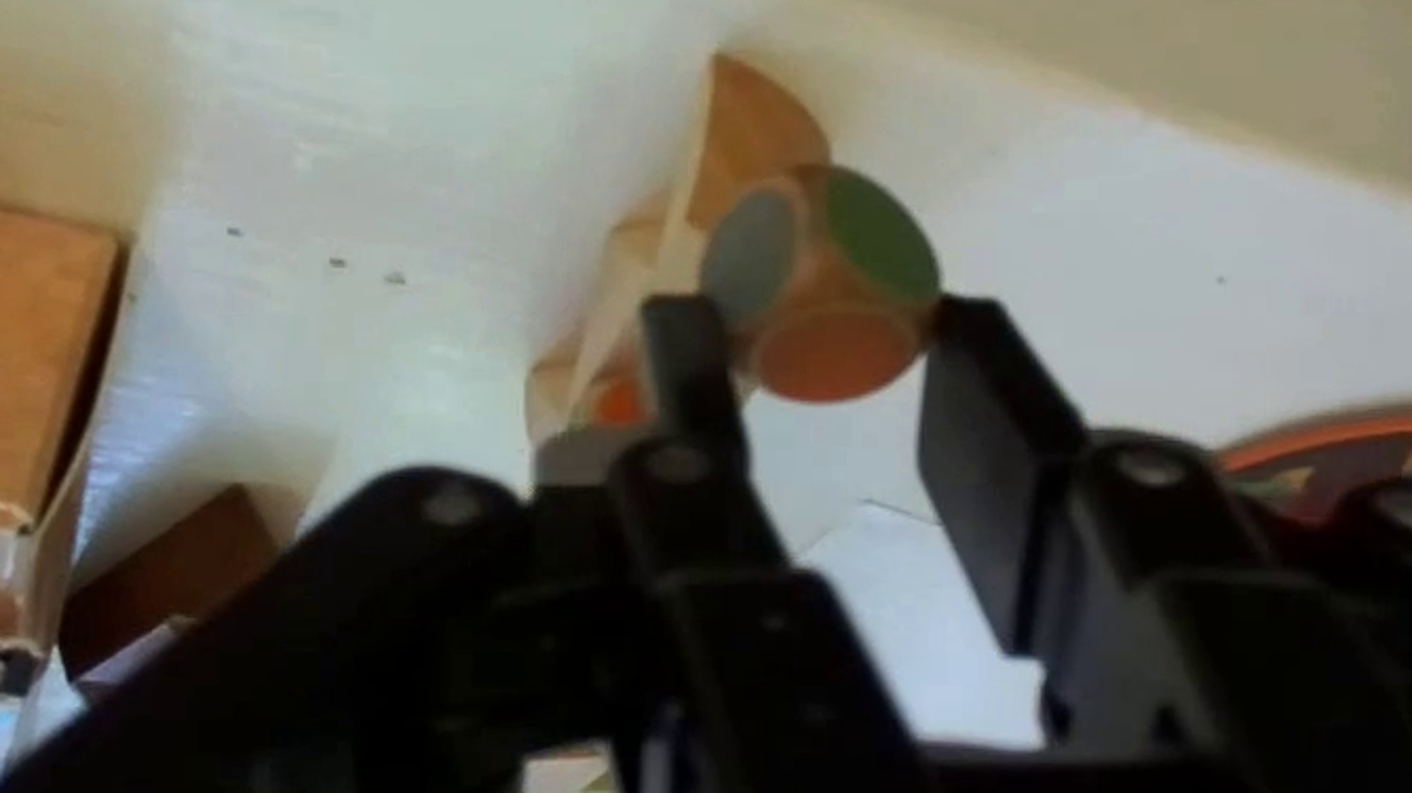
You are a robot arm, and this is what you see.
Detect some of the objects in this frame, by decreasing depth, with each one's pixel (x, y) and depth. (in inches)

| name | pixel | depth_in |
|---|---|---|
| brown wooden block | [549, 395] | 9.4 |
| brown wooden block | [750, 129] | 7.9 |

